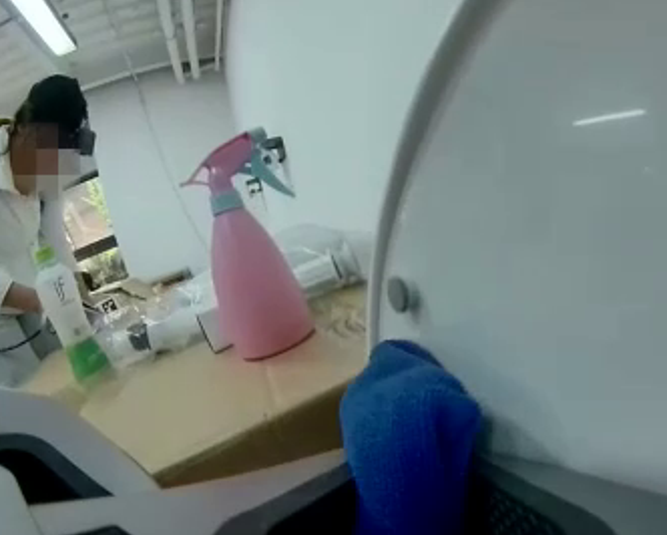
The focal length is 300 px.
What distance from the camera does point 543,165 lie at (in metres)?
0.056

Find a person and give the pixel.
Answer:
[9, 234]

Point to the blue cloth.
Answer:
(398, 495)

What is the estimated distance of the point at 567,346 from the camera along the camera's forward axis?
0.055 metres

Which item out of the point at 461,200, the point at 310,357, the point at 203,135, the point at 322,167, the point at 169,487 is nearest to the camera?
the point at 461,200

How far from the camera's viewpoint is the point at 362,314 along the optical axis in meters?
0.308

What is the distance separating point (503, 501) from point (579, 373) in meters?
0.039

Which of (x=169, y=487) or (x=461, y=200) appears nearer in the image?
(x=461, y=200)

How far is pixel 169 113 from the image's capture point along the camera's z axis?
9.658 ft

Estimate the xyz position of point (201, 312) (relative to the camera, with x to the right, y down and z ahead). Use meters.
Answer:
(-0.152, 0.049, 0.353)

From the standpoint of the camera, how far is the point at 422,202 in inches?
3.97

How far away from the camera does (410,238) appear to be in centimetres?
11.1

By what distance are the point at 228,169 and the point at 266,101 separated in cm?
140.3

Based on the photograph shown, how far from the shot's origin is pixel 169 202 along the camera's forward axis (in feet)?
10.010

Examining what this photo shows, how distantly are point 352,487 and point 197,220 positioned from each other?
3.468 m

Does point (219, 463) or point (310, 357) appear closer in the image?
point (219, 463)

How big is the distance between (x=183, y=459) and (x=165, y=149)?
3.482m

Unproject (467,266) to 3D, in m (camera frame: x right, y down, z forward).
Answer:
(0.040, -0.001, 0.085)

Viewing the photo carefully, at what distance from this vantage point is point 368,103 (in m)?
0.606

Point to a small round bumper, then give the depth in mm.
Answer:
[398, 298], 115 mm
